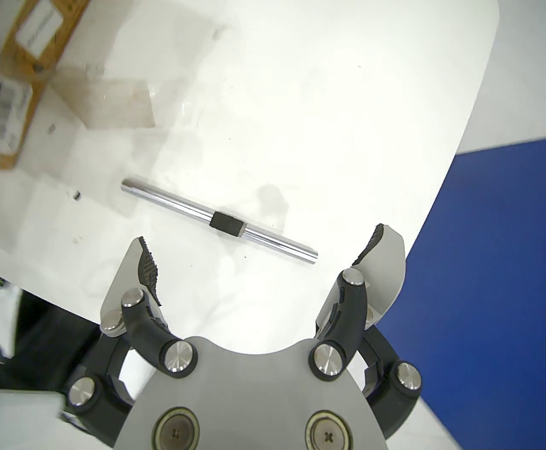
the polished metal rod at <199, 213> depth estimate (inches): 8.8
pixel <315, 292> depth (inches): 9.8
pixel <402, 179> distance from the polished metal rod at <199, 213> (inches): 9.3
